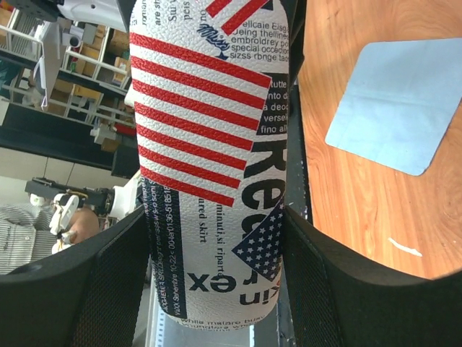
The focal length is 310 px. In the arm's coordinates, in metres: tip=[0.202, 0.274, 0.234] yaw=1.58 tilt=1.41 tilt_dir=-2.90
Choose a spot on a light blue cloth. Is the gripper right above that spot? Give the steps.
Light blue cloth: pixel (411, 75)
Going straight down, the gripper lands at: (437, 256)
Offset right in the image ≈ 0.022 m, after correcting for the viewing angle (in raw pixels, the point is left of the landing spot)
Offset up in the image ≈ 0.183 m
Image right, in the arm's axes = (cos(yaw), sin(yaw)) = (cos(1.58), sin(1.58)) = (-0.009, 1.000)
Image up, in the arm's axes = (-sin(yaw), cos(yaw)) = (-1.000, -0.009)
Move = offset right × image right + offset up × image up = 0.022 × (-0.009, 1.000) + 0.183 × (-1.000, -0.009) = (-0.183, 0.020) m
New position = tip + move = (0.202, 0.274) + (-0.183, 0.020) = (0.019, 0.294) m
Length of the move = √((-0.183)² + 0.020²) = 0.184 m
Lined up (within 0.02 m)? 0.184 ≥ 0.02, so no
